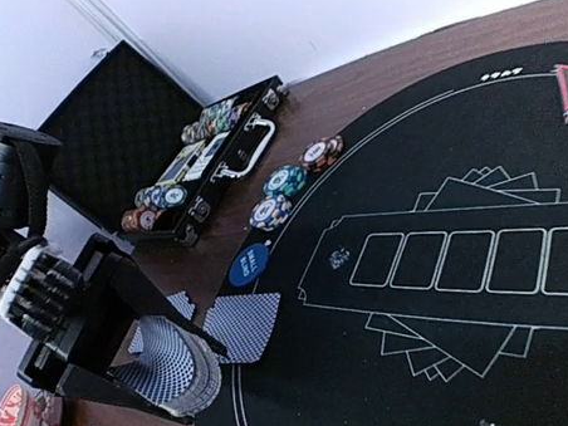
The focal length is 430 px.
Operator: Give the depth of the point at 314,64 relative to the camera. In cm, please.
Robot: around 63.8 centimeters
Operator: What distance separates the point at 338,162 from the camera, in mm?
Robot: around 423 millimeters
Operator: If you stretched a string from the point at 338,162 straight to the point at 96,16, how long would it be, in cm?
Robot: around 57.6 centimeters
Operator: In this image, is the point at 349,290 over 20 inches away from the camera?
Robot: no
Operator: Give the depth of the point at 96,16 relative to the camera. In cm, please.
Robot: around 68.6 centimeters
